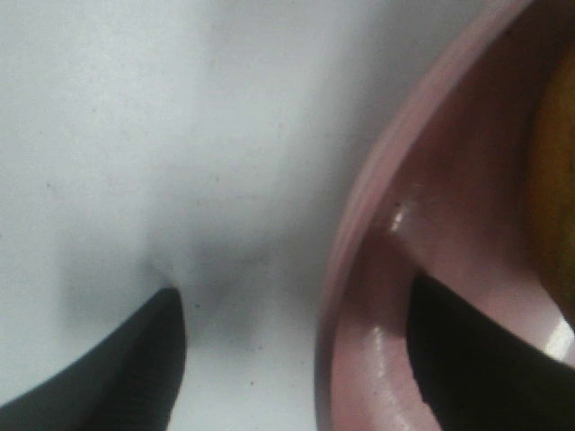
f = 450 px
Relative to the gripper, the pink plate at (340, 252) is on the right.
